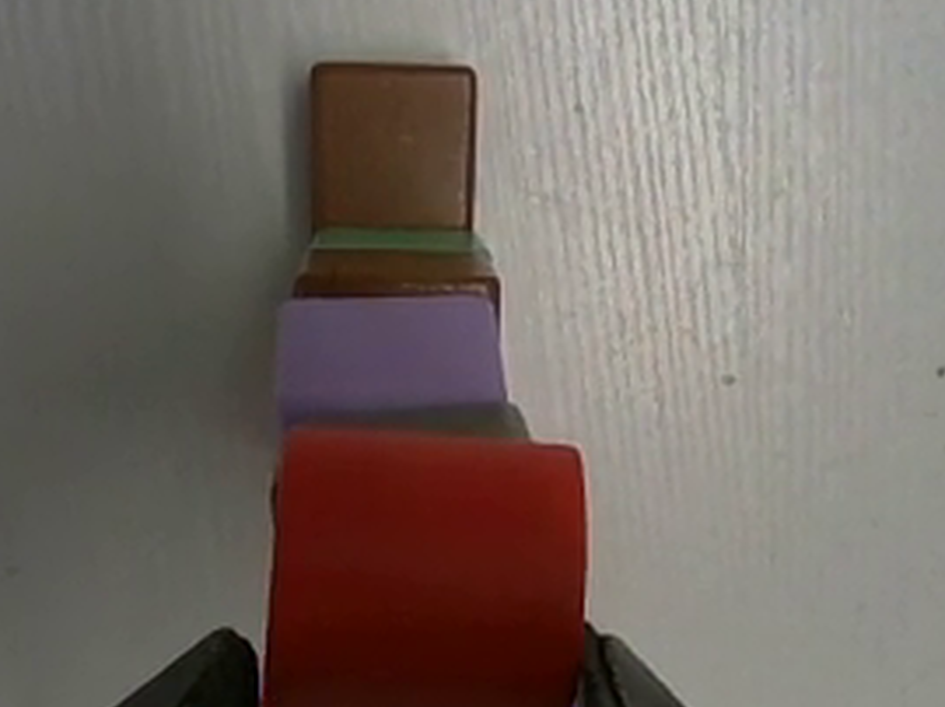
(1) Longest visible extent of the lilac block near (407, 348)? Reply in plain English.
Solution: 1.2 inches end to end.
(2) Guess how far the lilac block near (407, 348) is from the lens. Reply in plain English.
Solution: 7.3 inches or so.
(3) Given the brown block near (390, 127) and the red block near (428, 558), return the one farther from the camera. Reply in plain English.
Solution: The brown block is the more distant one.
